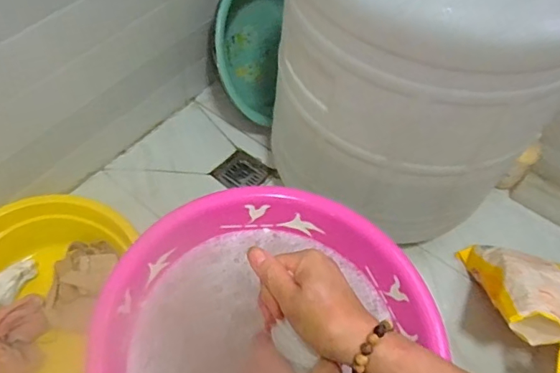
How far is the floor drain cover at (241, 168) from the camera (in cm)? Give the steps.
Endpoints: (229, 156), (267, 184)
Actual span: about 11.6 cm
Apparent span = sqrt((267 - 229)^2 + (184 - 156)^2) = 47 px
Focal length: about 470 px
Depth = focal length * actual span / apparent span = 470 * 11.6 / 47 = 116.0 cm
